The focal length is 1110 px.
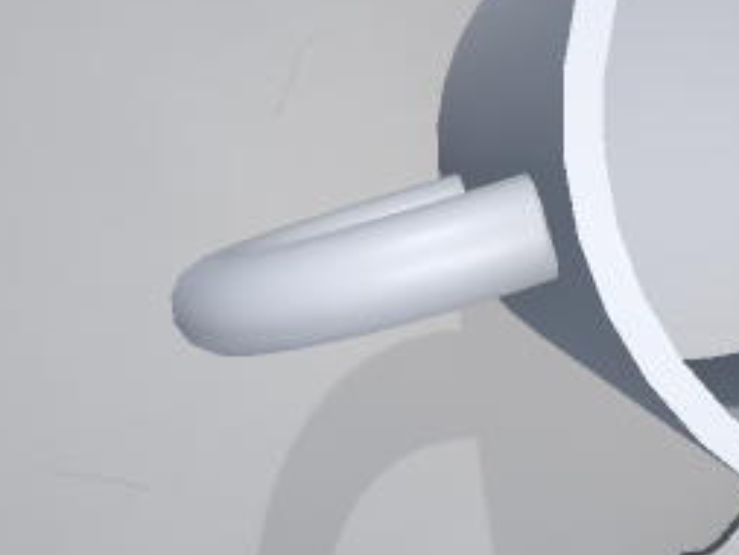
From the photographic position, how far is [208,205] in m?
0.166

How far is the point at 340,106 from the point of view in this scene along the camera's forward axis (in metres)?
0.166

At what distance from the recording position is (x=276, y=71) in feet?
0.540

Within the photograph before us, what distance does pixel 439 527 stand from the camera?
172 mm

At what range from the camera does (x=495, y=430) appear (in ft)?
0.562

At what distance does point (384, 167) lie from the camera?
167 mm

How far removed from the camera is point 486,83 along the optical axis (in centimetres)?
12.3

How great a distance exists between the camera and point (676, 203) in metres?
0.165

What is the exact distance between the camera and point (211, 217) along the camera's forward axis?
0.545 feet
